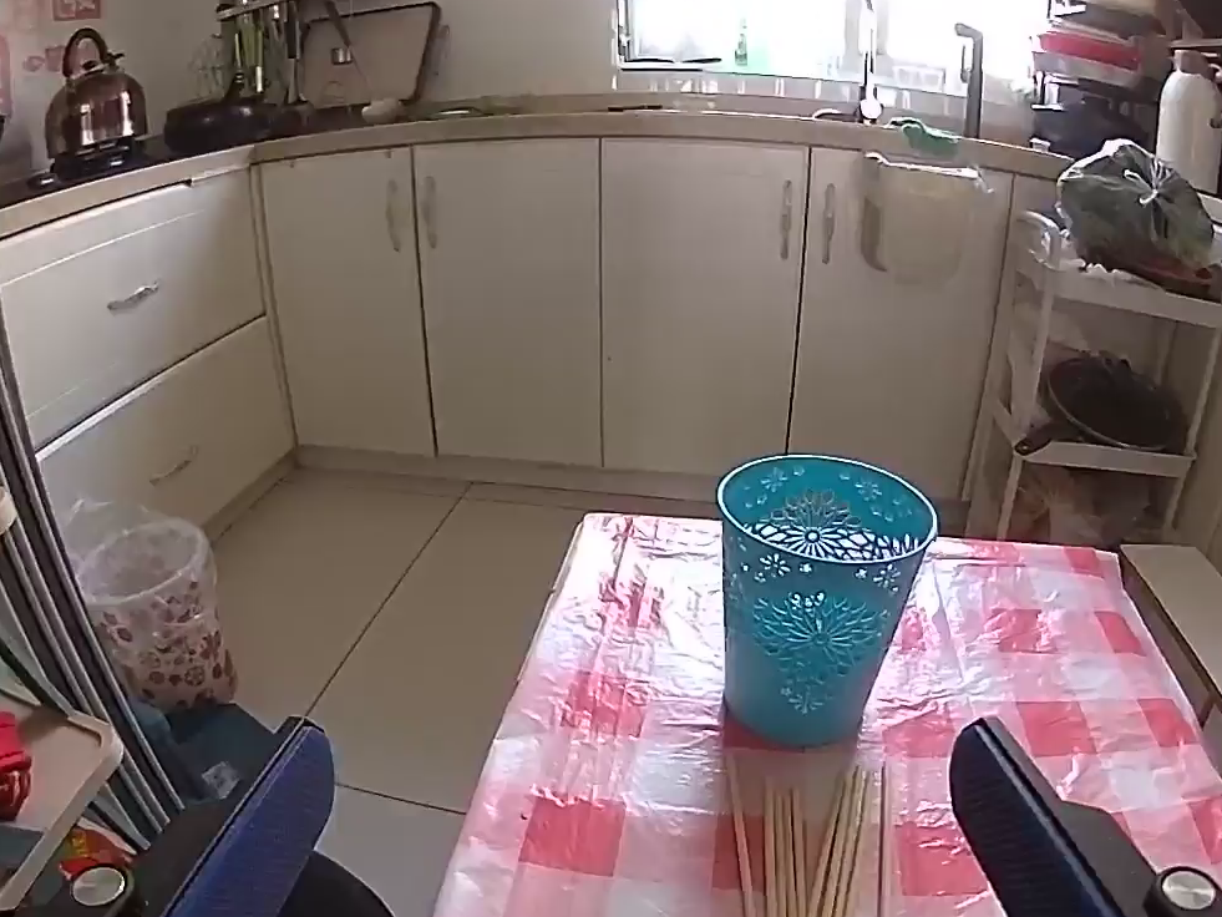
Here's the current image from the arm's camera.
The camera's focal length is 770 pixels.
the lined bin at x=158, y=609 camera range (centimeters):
90.9
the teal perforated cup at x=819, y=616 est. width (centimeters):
11.4
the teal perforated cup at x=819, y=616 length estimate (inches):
7.6
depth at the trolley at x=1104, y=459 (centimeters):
111.2
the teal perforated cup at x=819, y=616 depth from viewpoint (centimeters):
42.4
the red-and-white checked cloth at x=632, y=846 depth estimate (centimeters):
41.6
